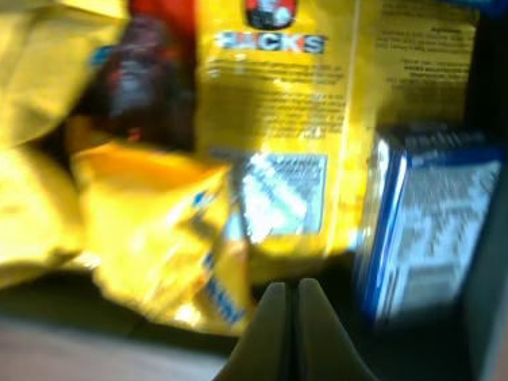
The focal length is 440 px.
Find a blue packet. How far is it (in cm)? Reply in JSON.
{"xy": [435, 160], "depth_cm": 13.6}
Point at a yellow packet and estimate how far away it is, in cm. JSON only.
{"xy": [30, 12], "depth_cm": 13.4}
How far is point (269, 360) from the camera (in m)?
0.063
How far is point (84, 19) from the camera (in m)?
0.138
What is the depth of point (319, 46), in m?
0.142
